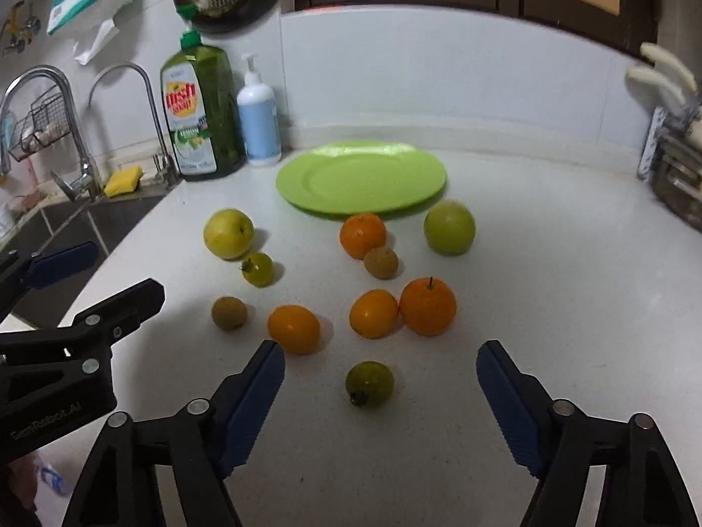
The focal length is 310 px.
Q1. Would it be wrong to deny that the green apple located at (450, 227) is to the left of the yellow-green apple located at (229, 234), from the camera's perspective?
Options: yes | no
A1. no

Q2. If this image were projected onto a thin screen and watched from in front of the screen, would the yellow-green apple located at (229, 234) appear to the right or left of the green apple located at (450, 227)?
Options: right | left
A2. left

